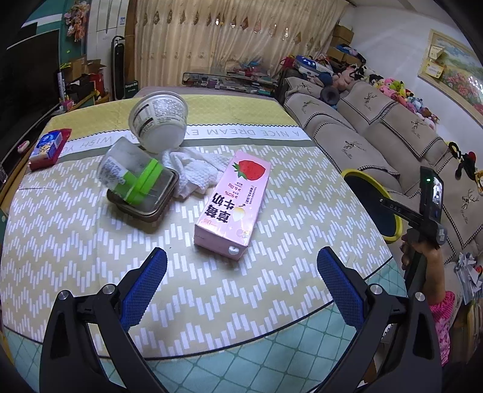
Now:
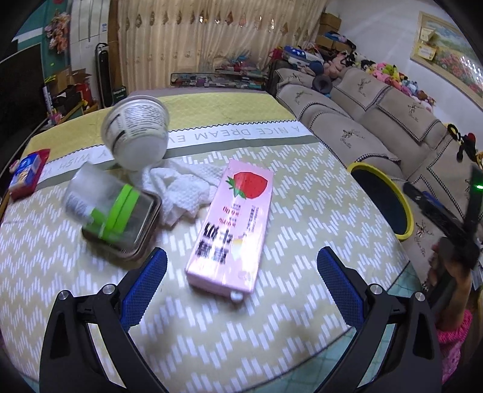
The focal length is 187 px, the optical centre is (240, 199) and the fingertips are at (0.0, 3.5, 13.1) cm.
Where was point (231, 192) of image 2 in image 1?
[236, 174]
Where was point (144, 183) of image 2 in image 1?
[164, 162]
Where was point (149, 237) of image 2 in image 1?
[165, 205]
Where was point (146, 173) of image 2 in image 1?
[166, 155]
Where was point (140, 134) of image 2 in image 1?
[165, 122]
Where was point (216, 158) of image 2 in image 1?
[224, 151]
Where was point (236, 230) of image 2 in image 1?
[238, 201]
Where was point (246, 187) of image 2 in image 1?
[247, 172]
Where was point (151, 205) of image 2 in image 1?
[171, 177]
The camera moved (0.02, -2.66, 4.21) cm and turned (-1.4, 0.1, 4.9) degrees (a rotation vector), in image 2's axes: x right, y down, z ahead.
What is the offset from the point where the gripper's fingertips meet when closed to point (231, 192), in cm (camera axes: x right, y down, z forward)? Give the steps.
In image 1: (236, 174)
Lens distortion: small
With the camera's turn undone = (236, 174) rotated by (1.4, -0.1, -4.9) degrees = (233, 170)
Parallax in y = 170 - 192 = -22 px
Pixels from centre = 170 - 199 = -29 px
Depth = (focal length * move down - pixels from centre * move ahead) / parallax = (187 * (-2.66) - (-29) * 4.21) / (-22) = (-497.42 - (-122.09)) / (-22) = -375.33 / (-22) = 17.1 cm
Right of the camera = (x - centre x) * depth / focal length = (231 - 240) * 17.1 / 187 = -0.8 cm
Down from the camera = (y - centre y) * depth / focal length = (192 - 199) * 17.1 / 187 = -0.6 cm
Offset = (right, down, depth) - fingertips = (-0.8, -0.6, 17.1) - (0.0, 3.5, 13.1) = (-0.8, -4.1, 4.0) cm
Would closing now pinch that exact spot? no
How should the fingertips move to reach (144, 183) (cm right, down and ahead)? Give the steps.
In image 1: (164, 162)
Lens distortion: noticeable, but triangulation still works here
With the camera's turn undone = (164, 162) rotated by (1.4, -0.1, -4.9) degrees = (160, 164)
Parallax in y = 164 - 183 = -19 px
Pixels from centre = 164 - 199 = -35 px
Depth = (focal length * move down - pixels from centre * move ahead) / parallax = (187 * (-2.66) - (-35) * 4.21) / (-19) = (-497.42 - (-147.35)) / (-19) = -350.07 / (-19) = 18.4 cm
Right of the camera: about -10.5 cm
Down from the camera: about -1.8 cm
Offset = (right, down, depth) - fingertips = (-10.5, -1.8, 18.4) - (0.0, 3.5, 13.1) = (-10.5, -5.3, 5.3) cm
Would closing now pinch that exact spot? no
